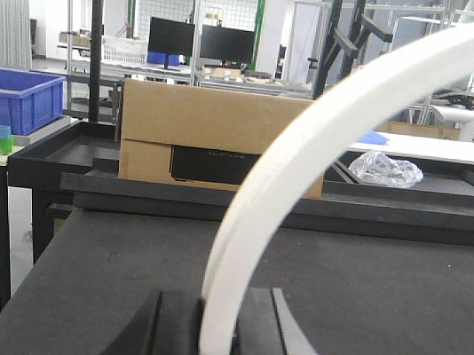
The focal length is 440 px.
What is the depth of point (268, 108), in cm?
93.0
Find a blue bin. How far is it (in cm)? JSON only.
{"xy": [23, 101], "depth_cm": 145.5}
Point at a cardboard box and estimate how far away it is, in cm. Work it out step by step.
Location: (186, 135)
Edges: (206, 188), (217, 90)
Apparent span = √((217 − 206)² + (188 − 90)²) = 99 px
Real span ≈ 21.2 cm
Depth = focal length × real span / apparent span = 440 × 21.2 / 99 = 94.2 cm
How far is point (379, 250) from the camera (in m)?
0.940
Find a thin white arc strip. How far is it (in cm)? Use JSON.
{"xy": [406, 74], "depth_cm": 8.1}
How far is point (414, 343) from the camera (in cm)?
65.2
